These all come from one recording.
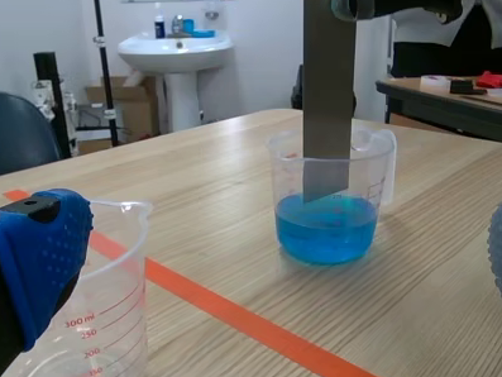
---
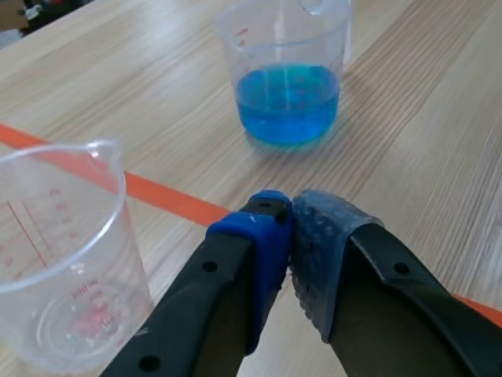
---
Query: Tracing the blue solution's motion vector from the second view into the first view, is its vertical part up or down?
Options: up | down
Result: down
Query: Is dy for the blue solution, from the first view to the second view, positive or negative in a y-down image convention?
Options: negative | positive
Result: negative
